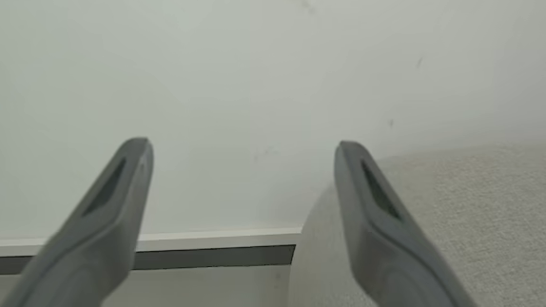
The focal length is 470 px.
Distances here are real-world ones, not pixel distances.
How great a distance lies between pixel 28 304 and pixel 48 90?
0.618 metres

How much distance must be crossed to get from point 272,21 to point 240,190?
263 millimetres

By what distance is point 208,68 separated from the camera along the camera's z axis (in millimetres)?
615

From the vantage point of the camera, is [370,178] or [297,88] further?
[297,88]

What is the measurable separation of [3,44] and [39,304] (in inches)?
24.46

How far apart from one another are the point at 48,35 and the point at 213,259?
1.391ft

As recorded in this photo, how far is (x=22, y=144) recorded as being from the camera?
0.652 metres

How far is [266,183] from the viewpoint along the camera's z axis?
28.05 inches

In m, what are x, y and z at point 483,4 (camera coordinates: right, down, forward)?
(0.266, -0.190, 0.594)

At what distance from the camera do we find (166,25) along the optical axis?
58.2 cm

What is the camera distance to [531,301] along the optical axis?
0.903 ft

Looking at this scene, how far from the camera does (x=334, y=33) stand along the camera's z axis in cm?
60.2

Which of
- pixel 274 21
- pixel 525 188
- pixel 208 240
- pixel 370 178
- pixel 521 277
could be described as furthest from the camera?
pixel 208 240

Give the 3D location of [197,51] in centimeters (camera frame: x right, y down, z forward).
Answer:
(-10.1, -13.4, 60.1)

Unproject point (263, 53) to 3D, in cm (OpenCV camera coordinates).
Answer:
(-1.5, -13.2, 60.9)

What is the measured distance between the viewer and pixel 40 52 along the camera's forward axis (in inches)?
23.15

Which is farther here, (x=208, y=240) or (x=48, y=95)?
(x=208, y=240)

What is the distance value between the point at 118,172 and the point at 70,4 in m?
0.548

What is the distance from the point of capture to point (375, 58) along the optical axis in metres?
0.622

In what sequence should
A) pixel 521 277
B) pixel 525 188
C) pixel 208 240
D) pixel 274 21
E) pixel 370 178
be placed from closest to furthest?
pixel 370 178
pixel 521 277
pixel 525 188
pixel 274 21
pixel 208 240

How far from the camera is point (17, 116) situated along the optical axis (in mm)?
630

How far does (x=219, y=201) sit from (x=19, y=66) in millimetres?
339

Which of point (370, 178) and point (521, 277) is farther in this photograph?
point (521, 277)
